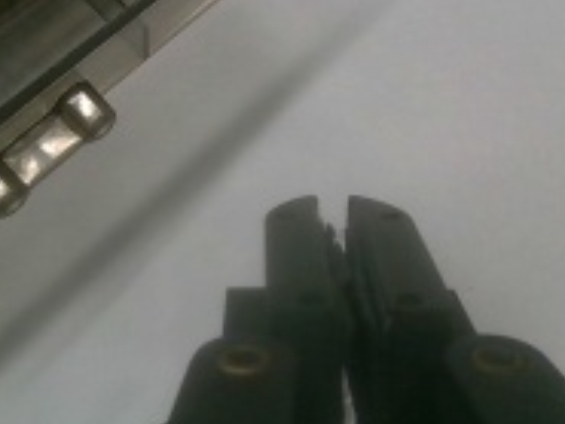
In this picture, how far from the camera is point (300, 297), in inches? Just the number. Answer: 3.3
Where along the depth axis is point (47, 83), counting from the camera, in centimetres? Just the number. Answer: 13.8
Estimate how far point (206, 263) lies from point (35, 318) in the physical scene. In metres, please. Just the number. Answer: 0.058
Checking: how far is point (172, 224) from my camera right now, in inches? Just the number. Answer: 8.9
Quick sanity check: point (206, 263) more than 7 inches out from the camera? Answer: Yes
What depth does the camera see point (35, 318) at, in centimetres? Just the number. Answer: 21.2
